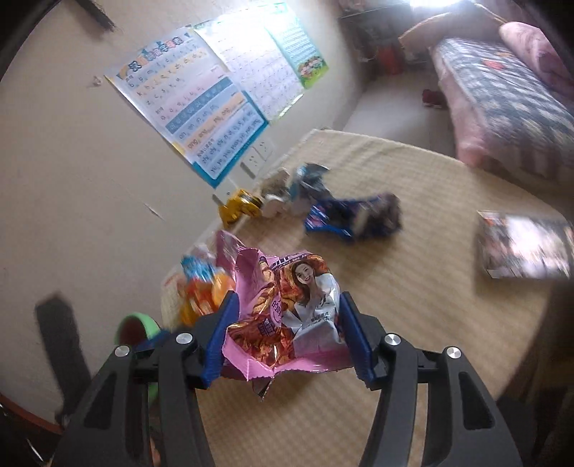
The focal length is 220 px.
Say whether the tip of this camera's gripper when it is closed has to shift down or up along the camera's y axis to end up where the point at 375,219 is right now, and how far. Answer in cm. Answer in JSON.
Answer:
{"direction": "up", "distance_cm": 6.2}

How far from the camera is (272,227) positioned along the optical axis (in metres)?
0.354

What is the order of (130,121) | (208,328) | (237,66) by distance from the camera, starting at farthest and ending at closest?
(237,66) → (130,121) → (208,328)

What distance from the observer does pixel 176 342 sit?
0.226 feet

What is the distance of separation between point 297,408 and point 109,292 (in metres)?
0.622

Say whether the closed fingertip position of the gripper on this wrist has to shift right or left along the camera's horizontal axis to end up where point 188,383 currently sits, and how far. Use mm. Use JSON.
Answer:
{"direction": "left", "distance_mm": 33}

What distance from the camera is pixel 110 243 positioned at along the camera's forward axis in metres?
0.481

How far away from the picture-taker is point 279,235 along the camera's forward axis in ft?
1.100

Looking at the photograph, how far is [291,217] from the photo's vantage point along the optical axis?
0.345 m

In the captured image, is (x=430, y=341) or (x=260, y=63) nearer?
(x=430, y=341)

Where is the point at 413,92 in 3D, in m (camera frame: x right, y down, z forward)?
(0.957, -1.142, 1.181)

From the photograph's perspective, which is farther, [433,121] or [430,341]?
[433,121]

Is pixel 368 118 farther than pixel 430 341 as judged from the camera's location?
Yes

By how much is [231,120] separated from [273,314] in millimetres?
813

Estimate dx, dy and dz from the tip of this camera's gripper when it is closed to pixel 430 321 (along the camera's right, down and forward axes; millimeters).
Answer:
(132, 37, 36)

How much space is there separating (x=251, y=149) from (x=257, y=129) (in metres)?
0.096

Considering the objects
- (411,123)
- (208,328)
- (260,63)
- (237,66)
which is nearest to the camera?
(208,328)

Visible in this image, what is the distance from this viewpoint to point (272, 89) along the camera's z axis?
0.834 metres

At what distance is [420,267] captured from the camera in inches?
7.81

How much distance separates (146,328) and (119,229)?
1.112ft

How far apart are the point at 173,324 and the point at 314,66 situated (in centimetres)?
143.2

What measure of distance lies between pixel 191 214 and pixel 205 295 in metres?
0.530

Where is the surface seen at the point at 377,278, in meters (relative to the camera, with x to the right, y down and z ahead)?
(0.096, 0.039, 0.220)

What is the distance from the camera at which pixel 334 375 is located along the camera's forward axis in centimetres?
18.5

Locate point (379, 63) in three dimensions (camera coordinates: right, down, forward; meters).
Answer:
(0.883, -1.733, 1.463)

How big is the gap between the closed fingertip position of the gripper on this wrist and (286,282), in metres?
0.013

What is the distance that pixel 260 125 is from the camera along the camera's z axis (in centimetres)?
82.6
